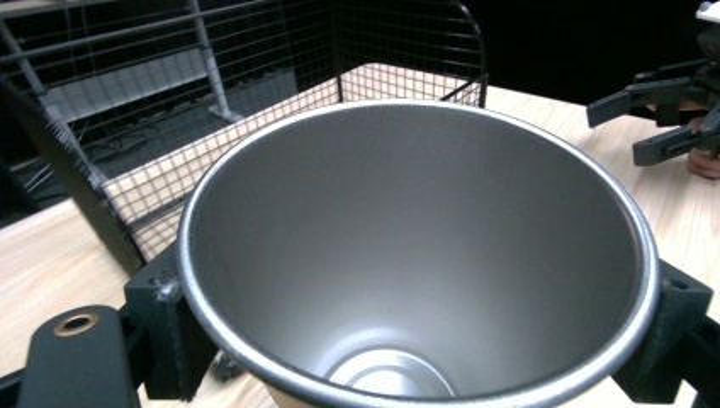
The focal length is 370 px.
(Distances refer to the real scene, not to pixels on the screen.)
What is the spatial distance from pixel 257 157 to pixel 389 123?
0.108 feet

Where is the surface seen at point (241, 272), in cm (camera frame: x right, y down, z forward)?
(-2.6, 1.5, 8.1)

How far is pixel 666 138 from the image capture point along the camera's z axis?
29.7 cm

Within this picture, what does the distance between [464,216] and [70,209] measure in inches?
17.40

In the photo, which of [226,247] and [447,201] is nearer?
[226,247]

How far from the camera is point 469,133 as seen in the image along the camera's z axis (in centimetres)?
8.9

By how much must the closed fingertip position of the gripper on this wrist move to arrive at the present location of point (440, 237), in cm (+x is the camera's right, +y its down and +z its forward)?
(1.3, 0.2, -0.9)

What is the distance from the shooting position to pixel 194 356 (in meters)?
0.07

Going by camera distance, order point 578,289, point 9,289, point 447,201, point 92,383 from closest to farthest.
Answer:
point 92,383 < point 578,289 < point 447,201 < point 9,289

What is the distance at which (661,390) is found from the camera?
6.9 cm

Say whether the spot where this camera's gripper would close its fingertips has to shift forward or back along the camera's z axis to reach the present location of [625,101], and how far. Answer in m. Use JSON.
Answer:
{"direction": "forward", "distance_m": 0.248}

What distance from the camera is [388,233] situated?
0.11 meters

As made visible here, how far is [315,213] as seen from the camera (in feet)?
0.32

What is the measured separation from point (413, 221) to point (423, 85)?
54.3cm

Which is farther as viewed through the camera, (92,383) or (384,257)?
(384,257)

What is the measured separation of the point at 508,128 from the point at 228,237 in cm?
6.6

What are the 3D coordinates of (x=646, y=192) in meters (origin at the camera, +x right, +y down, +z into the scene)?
(0.276, -0.011, 0.353)

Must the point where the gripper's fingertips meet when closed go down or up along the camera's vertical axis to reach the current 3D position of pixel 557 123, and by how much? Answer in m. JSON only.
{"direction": "up", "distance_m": 0.112}

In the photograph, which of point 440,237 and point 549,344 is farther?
point 440,237

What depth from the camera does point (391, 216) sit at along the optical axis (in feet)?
0.34

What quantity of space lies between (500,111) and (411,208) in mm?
465

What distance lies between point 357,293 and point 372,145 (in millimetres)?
51

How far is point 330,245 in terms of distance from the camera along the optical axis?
0.343ft

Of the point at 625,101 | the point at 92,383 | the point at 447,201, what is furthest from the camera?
the point at 625,101

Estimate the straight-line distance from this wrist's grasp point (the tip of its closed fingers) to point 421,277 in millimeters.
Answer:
18

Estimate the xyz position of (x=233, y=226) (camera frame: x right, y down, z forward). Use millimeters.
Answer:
(-27, 5, 78)

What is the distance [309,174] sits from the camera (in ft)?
0.30
